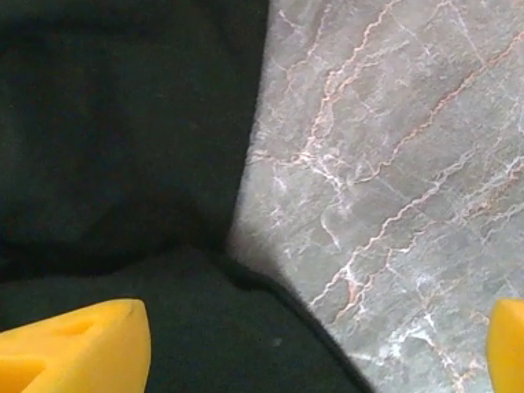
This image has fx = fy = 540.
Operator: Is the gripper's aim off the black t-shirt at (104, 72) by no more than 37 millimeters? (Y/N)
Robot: N.
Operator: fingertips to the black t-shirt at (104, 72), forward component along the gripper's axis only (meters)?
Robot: 0.126 meters.
